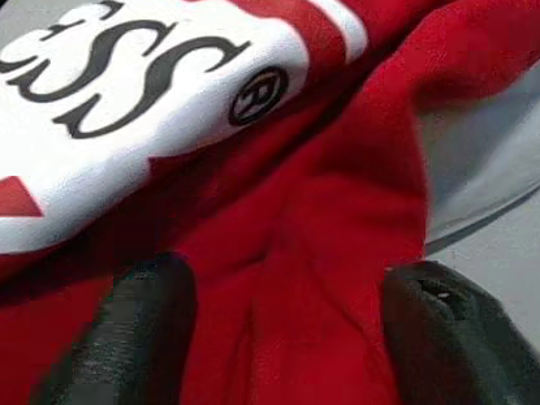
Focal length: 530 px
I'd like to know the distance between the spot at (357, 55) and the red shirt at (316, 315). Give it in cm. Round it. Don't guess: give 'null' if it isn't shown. 6 cm.
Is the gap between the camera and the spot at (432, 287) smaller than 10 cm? Yep.
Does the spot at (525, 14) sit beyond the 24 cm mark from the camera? Nope.
